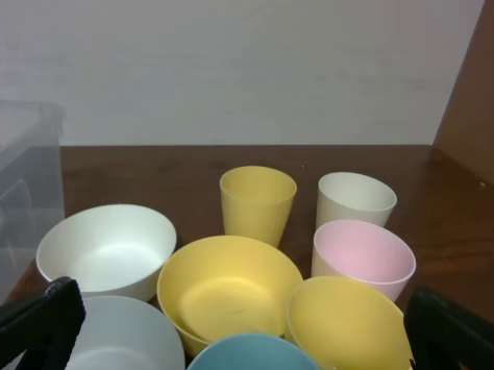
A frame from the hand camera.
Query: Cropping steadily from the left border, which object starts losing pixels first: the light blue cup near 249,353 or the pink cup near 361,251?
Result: the light blue cup
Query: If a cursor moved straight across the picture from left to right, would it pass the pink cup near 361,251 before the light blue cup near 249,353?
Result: no
